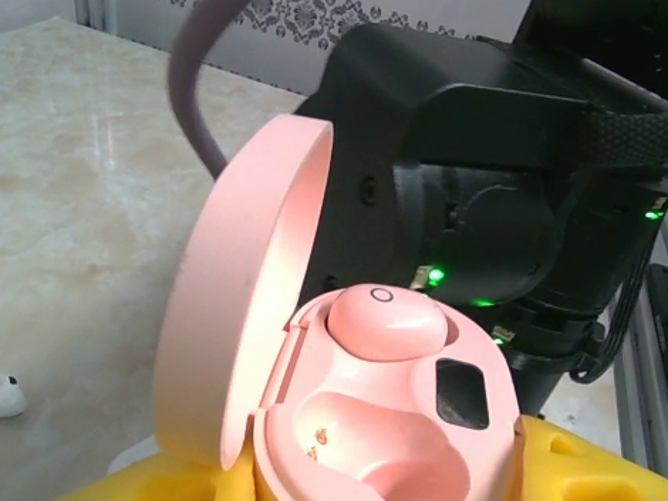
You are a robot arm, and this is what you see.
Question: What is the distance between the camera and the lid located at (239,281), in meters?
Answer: The camera is 0.065 meters from the lid located at (239,281).

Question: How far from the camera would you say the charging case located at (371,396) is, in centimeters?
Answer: It's 8.4 centimeters away.

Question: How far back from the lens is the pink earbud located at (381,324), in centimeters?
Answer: Somewhere near 9.1 centimeters.

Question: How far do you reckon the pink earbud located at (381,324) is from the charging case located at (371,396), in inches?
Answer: Around 0.5 inches, point to point.

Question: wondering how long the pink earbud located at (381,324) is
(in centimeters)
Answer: Estimated 2.0 centimeters.

